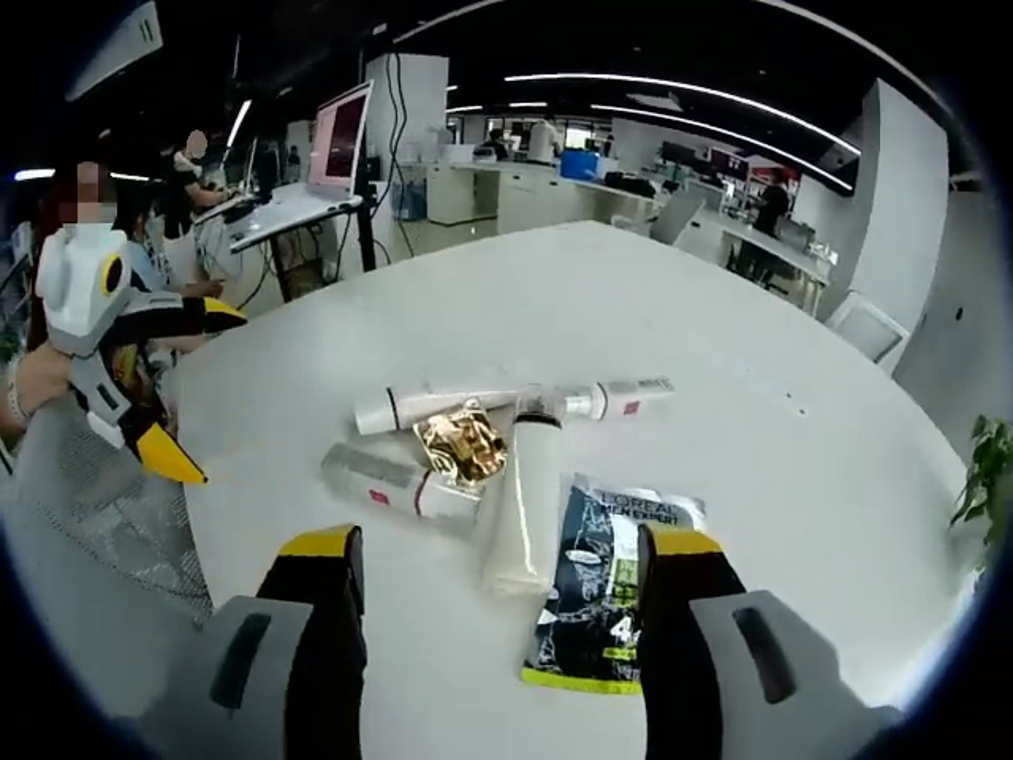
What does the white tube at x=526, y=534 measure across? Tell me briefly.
37 mm or so.

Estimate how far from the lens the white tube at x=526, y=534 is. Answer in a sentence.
That's 178 mm.

